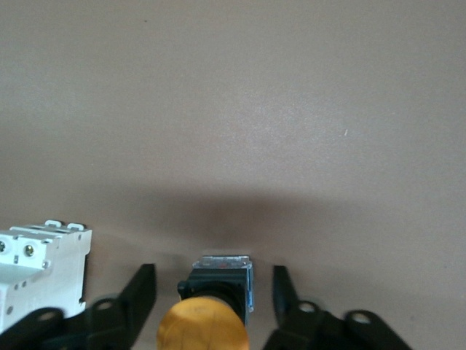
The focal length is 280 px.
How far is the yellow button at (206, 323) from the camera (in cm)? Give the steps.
Real size ~ 3.4 cm
Edges: (160, 323), (242, 323)
Size in the image = 242 - 160 = 82 px
Distance from the camera = focal length * real size / size in the image = 280 * 3.4 / 82 = 11.6 cm
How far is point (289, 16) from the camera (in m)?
0.181
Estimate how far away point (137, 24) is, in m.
0.191
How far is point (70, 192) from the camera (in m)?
0.199
